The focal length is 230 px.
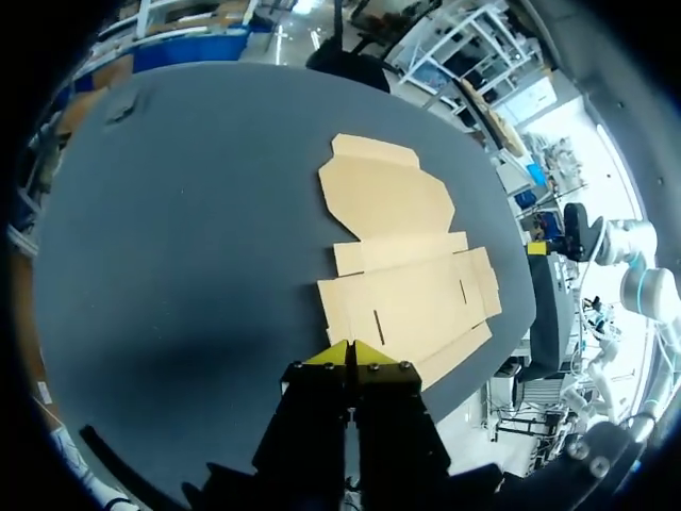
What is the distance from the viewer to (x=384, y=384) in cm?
7.0

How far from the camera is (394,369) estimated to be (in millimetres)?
79

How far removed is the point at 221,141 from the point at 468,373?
535 mm

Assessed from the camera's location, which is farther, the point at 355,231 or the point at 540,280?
the point at 540,280

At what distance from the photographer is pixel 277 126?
274 mm

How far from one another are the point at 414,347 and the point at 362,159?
11.62 inches

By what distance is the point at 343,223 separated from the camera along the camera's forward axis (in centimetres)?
27.9

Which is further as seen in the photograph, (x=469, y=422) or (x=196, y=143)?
(x=469, y=422)

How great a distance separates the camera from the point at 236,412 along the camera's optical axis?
16.6 centimetres

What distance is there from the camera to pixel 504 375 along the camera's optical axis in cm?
122.6

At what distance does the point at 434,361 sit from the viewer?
0.293 metres

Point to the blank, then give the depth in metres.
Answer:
[407, 267], 0.314 metres

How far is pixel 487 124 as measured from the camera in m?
1.037

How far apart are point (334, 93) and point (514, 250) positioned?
0.650 meters

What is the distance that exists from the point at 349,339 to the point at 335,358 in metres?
0.160

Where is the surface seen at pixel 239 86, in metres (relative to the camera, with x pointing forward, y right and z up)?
(0.258, -0.190, 0.304)

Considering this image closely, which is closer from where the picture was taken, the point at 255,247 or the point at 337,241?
the point at 255,247

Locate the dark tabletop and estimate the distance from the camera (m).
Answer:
[193,213], 0.196 m

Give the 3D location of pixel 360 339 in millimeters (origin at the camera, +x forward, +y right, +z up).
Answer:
(252, 12, -89)
